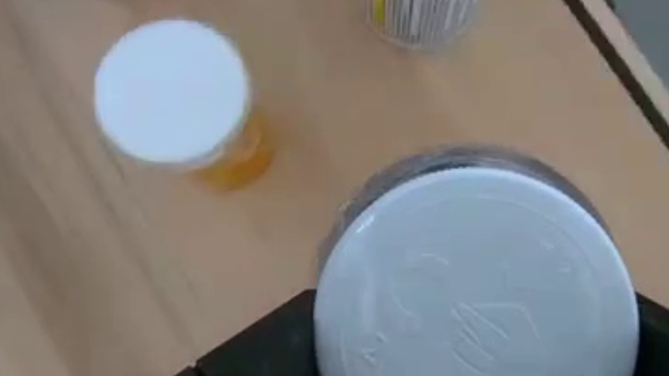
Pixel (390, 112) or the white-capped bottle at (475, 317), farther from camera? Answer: Pixel (390, 112)
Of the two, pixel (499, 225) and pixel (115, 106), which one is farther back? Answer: Pixel (115, 106)
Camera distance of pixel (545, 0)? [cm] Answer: 25.5 cm
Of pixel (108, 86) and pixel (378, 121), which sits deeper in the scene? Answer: Pixel (378, 121)
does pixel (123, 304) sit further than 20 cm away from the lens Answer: Yes
